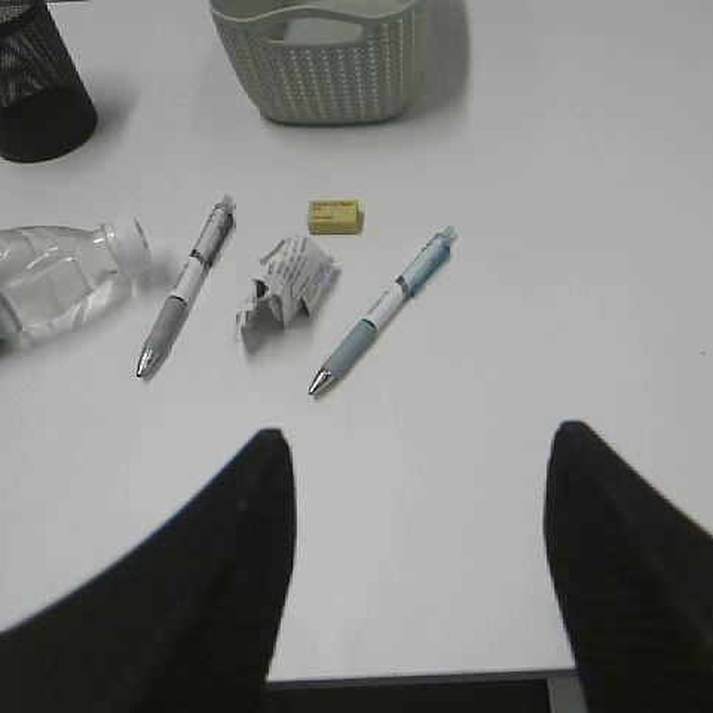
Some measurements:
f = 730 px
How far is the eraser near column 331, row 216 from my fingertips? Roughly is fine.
approx. 37 cm
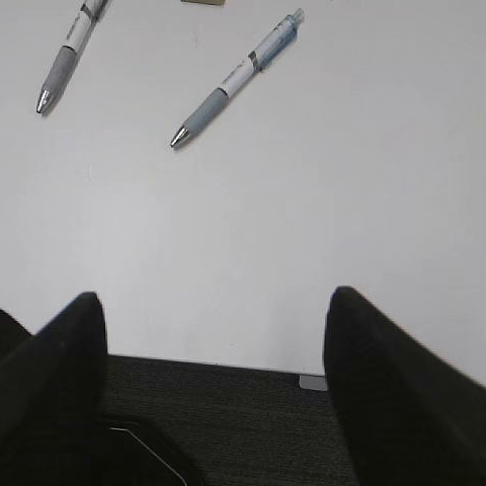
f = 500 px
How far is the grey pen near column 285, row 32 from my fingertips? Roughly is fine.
approx. 30 cm
